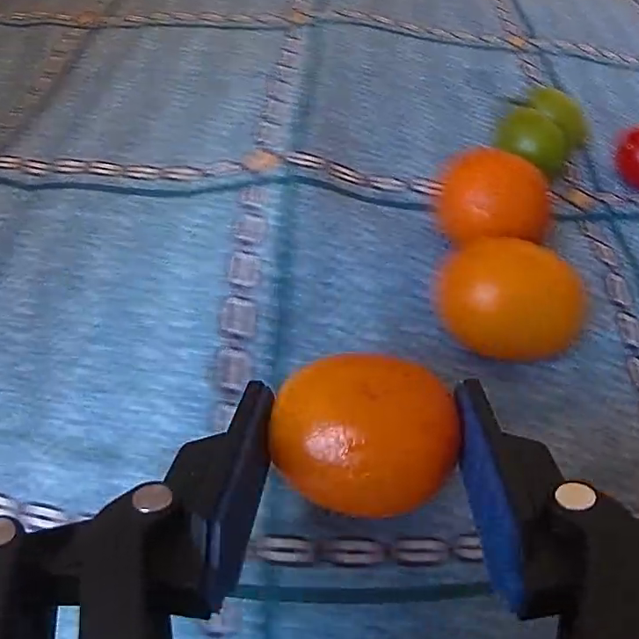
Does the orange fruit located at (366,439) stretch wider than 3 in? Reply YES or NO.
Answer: NO.
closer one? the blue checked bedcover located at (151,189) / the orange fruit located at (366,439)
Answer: The nearer one is the orange fruit.
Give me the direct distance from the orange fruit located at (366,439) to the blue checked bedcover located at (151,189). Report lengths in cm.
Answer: It's about 12.9 cm.
